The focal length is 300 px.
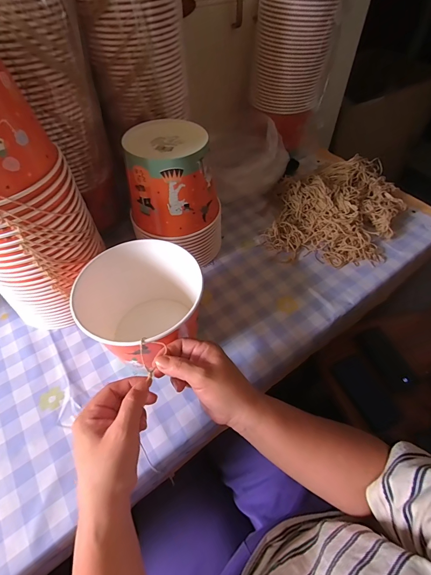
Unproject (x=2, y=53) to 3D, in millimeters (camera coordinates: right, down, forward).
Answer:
(-254, -281, 351)

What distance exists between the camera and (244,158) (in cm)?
72.8

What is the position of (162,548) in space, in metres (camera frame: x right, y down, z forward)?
(-0.073, 0.366, 0.456)

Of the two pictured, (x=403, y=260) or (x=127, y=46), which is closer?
(x=127, y=46)

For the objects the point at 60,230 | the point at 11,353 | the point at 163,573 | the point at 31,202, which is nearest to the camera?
the point at 31,202

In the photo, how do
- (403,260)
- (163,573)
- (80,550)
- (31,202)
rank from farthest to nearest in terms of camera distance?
(403,260)
(163,573)
(31,202)
(80,550)

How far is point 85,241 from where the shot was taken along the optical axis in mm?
442

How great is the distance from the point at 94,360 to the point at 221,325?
0.667ft

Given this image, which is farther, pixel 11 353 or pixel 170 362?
pixel 11 353

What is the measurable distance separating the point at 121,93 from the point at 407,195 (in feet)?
2.237

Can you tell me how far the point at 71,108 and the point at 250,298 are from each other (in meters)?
0.405

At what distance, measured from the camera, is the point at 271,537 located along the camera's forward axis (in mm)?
406

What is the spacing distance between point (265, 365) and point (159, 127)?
415 mm

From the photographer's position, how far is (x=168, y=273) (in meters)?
0.466

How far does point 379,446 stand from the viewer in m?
0.363

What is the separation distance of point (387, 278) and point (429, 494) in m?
0.385

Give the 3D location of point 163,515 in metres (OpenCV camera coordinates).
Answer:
(-0.076, 0.342, 0.484)

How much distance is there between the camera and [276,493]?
47.1 cm

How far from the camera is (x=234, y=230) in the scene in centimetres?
64.7

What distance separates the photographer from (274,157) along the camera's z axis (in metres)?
0.629

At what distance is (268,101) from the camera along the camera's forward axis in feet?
2.264

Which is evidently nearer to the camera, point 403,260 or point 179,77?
point 179,77

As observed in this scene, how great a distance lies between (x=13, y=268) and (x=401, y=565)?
49.7 centimetres
